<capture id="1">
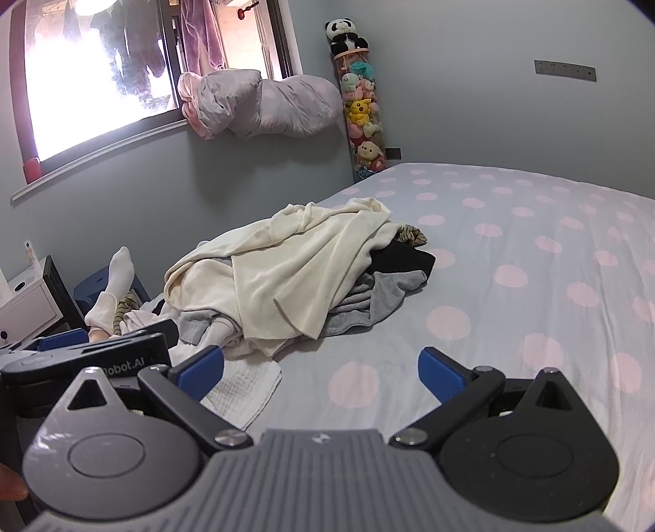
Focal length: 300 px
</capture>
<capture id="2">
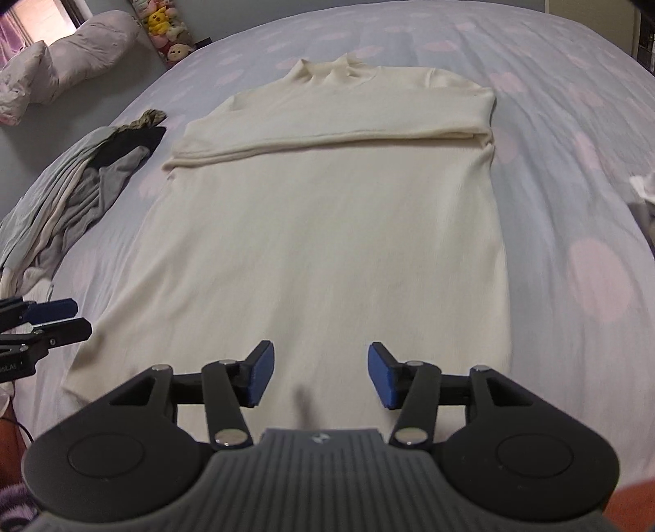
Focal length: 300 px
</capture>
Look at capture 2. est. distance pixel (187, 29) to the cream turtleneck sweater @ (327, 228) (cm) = 230.5
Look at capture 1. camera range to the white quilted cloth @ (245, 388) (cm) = 36.3
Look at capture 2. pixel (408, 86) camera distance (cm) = 34.2
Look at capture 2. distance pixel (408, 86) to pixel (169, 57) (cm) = 210.4
